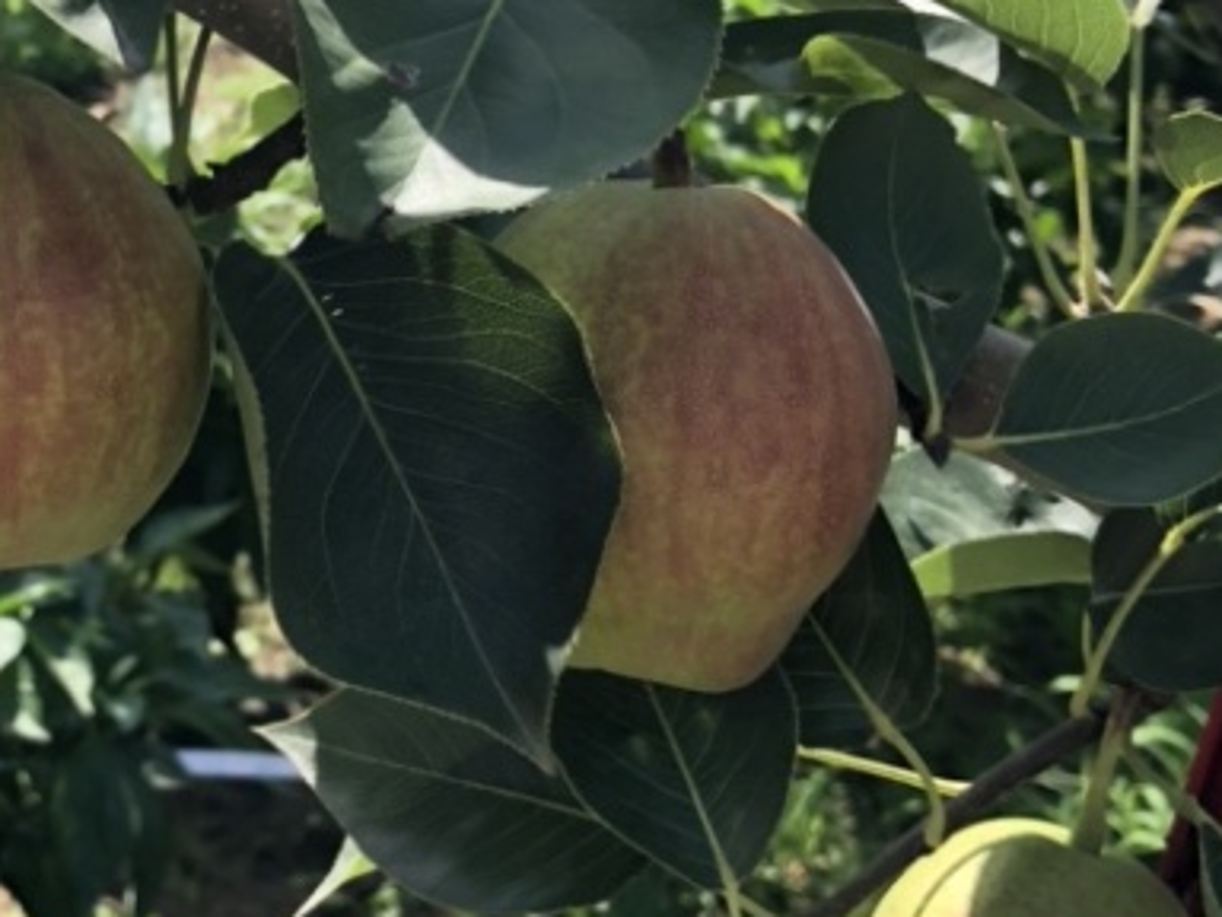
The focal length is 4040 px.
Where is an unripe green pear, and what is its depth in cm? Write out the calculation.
Position in the image: (717, 418)
Opposite edges: (688, 192), (743, 682)
Size in pixels = √((743 - 688)² + (682 - 192)²) = 493 px
Actual size ≈ 8.3 cm
Distance from the camera = focal length · actual size / size in pixels = 4040 · 8.3 / 493 = 68.0 cm
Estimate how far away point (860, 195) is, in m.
0.730
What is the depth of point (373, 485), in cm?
62.2
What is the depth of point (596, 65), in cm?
57.7
